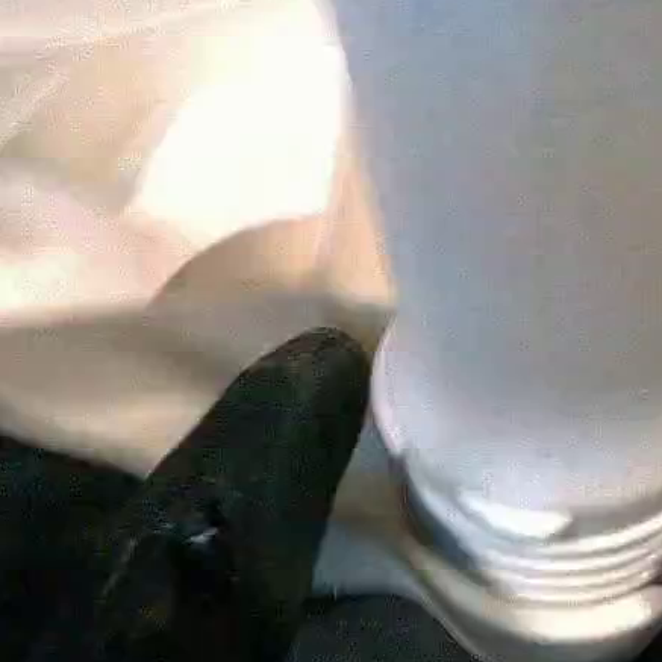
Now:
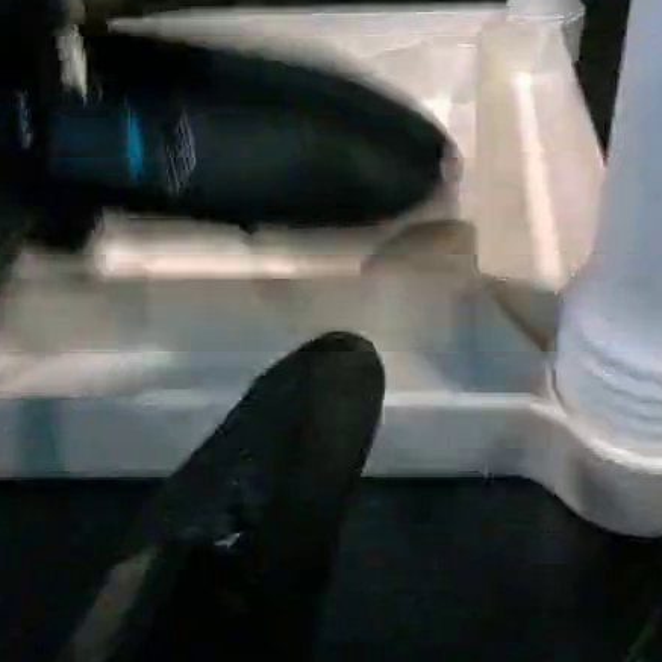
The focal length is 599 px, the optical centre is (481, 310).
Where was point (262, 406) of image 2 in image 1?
on the gripper
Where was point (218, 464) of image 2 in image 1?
on the gripper
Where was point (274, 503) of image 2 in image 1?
on the gripper
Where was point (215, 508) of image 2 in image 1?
on the gripper
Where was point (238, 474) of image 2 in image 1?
on the gripper
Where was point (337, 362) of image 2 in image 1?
on the gripper
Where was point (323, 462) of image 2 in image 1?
on the gripper
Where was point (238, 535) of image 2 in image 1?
on the gripper
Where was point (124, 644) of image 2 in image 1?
on the gripper
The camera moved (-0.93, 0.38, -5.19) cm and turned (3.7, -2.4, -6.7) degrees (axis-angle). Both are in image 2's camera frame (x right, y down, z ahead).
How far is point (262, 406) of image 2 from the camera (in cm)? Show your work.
In image 1: it moves with the camera, so can't triangulate
Depth ≈ 7.5 cm
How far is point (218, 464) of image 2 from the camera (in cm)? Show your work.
In image 1: it moves with the camera, so can't triangulate
Depth ≈ 6.6 cm
